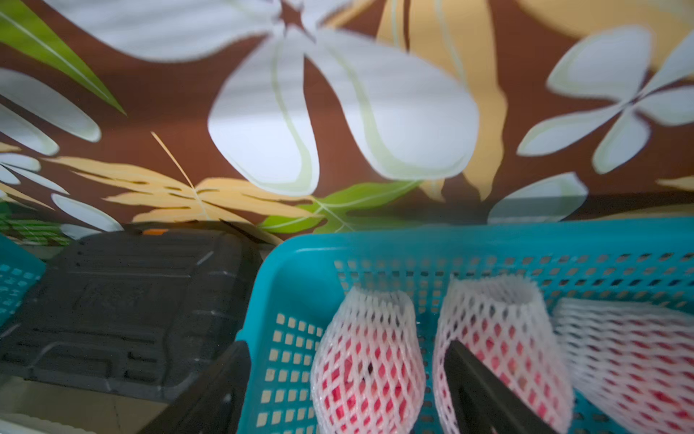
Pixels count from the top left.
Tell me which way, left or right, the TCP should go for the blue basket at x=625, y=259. right
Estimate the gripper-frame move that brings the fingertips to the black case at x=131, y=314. 0.193 m to the left, 0.082 m down and 0.094 m forward
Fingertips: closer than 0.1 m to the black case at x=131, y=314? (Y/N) N
